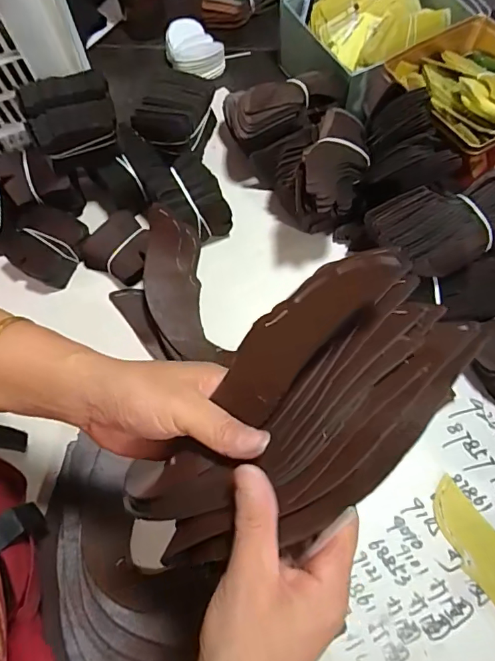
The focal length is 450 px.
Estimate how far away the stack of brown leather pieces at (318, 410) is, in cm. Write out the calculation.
Endpoints: (413, 274), (163, 565)
Real span ~ 24.2 cm
Apparent span = sqrt((413 - 163)**2 + (565 - 274)**2) = 384 px
Depth = focal length * real span / apparent span = 450 * 24.2 / 384 = 28.4 cm
